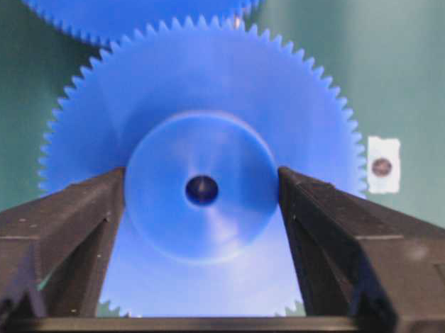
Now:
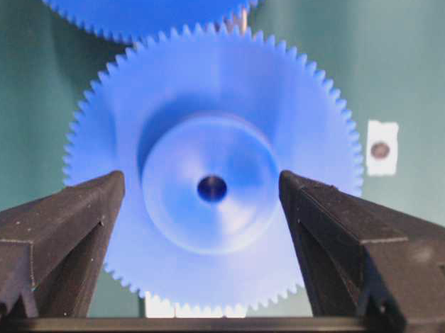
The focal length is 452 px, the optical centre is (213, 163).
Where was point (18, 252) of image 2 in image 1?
on the gripper
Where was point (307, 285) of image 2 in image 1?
on the gripper
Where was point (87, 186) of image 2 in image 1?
on the gripper
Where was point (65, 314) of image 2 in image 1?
on the gripper
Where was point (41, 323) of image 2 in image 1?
on the gripper
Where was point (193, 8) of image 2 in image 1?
out of view
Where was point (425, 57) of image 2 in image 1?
out of view
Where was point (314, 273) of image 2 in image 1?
on the gripper
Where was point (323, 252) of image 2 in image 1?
on the gripper
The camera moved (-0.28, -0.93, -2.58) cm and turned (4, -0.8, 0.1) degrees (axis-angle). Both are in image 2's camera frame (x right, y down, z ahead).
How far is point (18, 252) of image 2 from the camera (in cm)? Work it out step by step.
Same point in image 1: it moves with the camera, so can't triangulate
Depth by eye: about 9.2 cm
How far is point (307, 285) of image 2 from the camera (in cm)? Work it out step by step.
Same point in image 1: it moves with the camera, so can't triangulate
Depth by eye: about 13.4 cm
